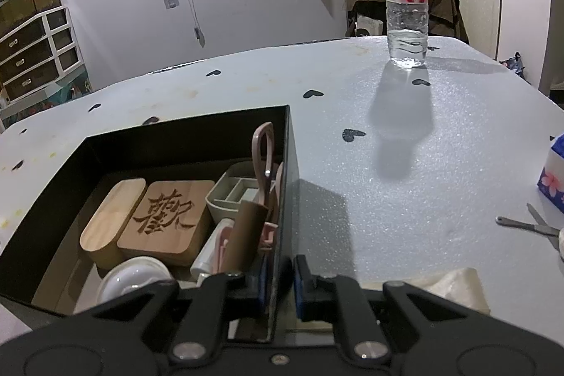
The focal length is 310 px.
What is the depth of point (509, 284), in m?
0.152
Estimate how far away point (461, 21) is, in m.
0.941
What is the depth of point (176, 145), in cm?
24.8
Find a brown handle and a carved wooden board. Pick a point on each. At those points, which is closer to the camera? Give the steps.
Brown handle: pixel (249, 222), depth: about 16.0 cm
Carved wooden board: pixel (168, 226), depth: about 20.9 cm
Compare the depths: 16.0 < 20.9
Closer to the camera: brown handle
